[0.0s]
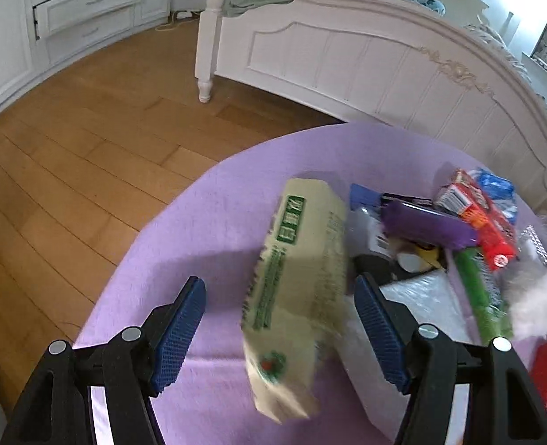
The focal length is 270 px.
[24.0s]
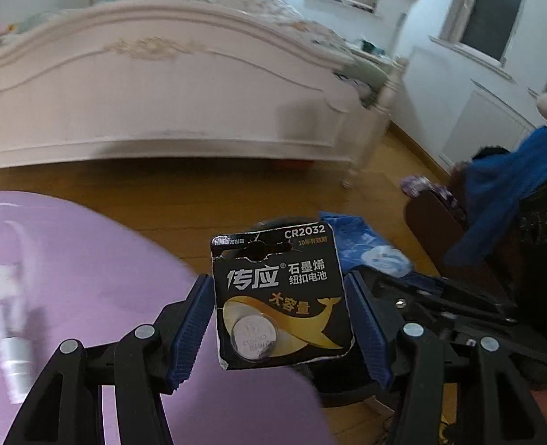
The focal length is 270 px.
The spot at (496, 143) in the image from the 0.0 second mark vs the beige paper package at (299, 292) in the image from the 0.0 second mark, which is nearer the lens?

beige paper package at (299, 292) in the image from the 0.0 second mark

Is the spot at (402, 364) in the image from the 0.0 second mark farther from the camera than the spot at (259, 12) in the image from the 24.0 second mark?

nope

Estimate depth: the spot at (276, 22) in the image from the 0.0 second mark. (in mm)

805

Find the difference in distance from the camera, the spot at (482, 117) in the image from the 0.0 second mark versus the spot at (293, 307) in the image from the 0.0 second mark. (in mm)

639

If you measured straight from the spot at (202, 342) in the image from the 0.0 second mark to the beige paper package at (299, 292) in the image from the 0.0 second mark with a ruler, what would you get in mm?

52

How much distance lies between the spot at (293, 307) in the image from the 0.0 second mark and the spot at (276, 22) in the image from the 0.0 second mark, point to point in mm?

1029

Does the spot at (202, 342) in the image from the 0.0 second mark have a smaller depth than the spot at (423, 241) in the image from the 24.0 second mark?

yep

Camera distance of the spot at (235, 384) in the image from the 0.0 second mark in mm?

110

